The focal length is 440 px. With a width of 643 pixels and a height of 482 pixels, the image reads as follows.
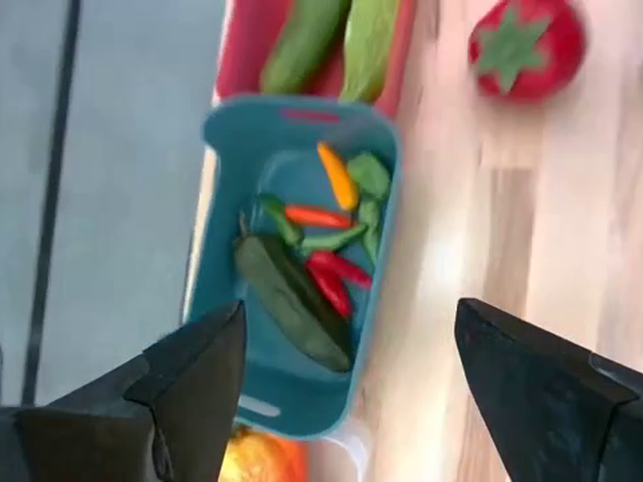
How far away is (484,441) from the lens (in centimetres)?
29.1

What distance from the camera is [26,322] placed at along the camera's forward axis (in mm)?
1535

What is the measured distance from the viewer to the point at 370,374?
1.055 feet

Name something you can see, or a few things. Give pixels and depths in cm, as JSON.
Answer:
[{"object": "teal basket", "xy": [264, 380], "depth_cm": 32.3}]

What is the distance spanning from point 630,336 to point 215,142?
0.986ft

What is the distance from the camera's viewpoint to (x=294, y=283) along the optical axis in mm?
318

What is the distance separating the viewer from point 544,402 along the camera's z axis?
2.87 inches

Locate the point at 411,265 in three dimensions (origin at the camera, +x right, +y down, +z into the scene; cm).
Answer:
(6.6, 1.8, 32.0)

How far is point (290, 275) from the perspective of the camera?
32.1 cm

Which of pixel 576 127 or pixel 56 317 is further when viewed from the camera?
pixel 56 317

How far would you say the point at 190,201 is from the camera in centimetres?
135.5

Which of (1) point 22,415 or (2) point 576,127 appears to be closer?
(1) point 22,415

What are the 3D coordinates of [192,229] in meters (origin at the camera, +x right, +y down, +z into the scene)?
(-0.403, -0.035, 1.344)

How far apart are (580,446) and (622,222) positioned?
26.6 centimetres

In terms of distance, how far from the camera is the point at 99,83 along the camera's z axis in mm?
1526

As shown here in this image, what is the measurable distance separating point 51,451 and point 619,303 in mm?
318

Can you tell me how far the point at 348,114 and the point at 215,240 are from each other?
139mm

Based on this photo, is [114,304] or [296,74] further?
[114,304]
